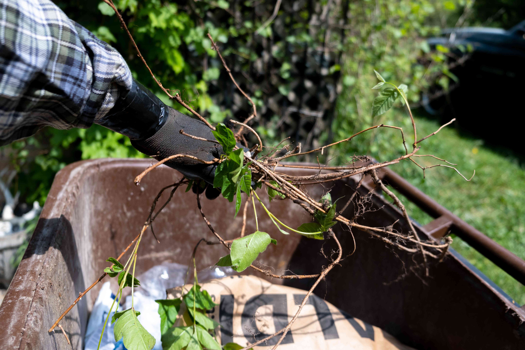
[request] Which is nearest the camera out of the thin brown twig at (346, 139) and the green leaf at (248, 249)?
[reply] green leaf
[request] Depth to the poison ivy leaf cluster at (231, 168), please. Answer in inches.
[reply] 19.7
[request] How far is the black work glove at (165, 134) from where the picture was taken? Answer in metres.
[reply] 0.578
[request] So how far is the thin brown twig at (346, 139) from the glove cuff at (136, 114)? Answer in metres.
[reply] 0.341
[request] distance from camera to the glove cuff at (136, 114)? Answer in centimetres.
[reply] 54.2
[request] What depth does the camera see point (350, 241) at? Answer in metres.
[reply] 0.823
